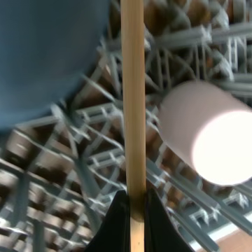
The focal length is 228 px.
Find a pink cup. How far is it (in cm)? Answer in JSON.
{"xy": [217, 141], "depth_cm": 15.1}
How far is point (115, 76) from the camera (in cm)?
22.8
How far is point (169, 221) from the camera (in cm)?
6.4
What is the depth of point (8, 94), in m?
0.126
